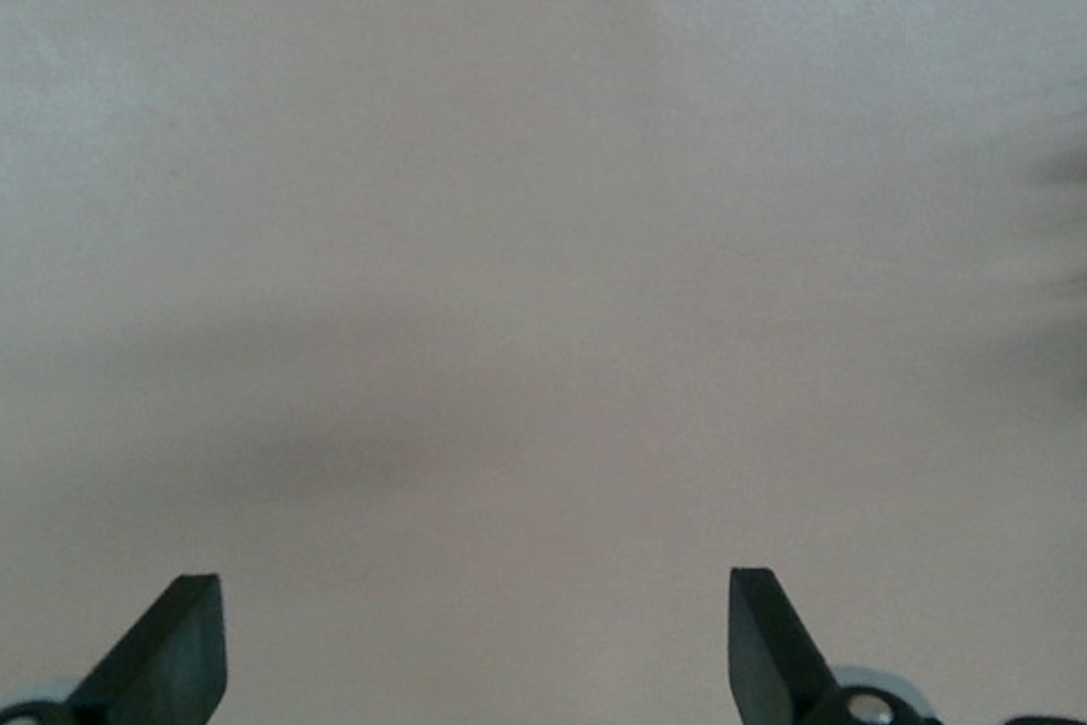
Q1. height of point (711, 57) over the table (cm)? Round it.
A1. 0 cm

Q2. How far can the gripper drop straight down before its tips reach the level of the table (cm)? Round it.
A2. 41 cm

